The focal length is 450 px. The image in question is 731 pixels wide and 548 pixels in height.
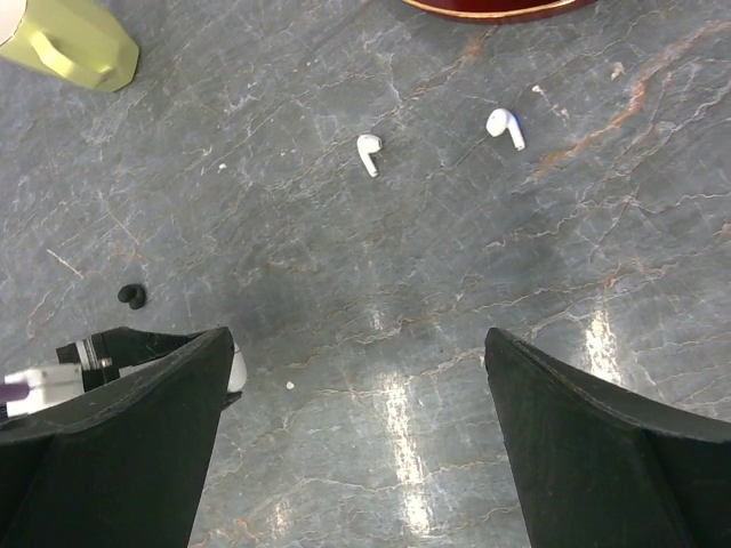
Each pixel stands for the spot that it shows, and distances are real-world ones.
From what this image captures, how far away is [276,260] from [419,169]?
140 millimetres

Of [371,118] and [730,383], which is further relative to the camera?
[371,118]

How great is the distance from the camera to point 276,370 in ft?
1.221

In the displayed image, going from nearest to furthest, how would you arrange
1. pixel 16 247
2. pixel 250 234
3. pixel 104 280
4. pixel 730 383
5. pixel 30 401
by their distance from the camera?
pixel 30 401 < pixel 730 383 < pixel 250 234 < pixel 104 280 < pixel 16 247

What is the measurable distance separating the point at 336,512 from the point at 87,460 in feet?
1.043

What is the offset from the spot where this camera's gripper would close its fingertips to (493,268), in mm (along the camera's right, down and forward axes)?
(92, -25, 158)

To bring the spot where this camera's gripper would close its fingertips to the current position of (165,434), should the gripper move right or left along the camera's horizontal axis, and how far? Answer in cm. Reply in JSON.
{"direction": "left", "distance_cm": 4.2}

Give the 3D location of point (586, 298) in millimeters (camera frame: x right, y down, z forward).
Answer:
(142, 15, 284)

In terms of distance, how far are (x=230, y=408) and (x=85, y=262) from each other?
0.236 meters

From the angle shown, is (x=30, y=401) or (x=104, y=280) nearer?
(x=30, y=401)

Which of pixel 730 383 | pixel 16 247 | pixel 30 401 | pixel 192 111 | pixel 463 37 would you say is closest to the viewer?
pixel 30 401

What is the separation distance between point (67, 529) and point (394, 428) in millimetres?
282

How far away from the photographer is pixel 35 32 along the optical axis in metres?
0.351

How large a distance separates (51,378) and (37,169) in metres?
0.386

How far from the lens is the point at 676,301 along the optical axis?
0.868ft

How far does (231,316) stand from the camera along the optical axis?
39.2 centimetres

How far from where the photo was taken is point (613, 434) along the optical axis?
7.3 centimetres

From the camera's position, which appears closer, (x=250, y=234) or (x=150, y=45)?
(x=250, y=234)

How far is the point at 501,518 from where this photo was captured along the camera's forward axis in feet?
0.982

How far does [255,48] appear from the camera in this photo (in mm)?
392

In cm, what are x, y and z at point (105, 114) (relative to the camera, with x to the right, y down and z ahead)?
(-27.1, -16.9, 46.5)

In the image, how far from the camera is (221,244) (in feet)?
1.310

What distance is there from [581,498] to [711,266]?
0.242 metres

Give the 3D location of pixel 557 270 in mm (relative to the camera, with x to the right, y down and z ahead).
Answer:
(127, -3, 291)

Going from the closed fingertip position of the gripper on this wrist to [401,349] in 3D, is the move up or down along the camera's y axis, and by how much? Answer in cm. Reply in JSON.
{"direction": "down", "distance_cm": 3.5}

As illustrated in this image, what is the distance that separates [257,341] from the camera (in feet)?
1.248

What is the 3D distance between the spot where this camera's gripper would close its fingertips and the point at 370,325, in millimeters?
193
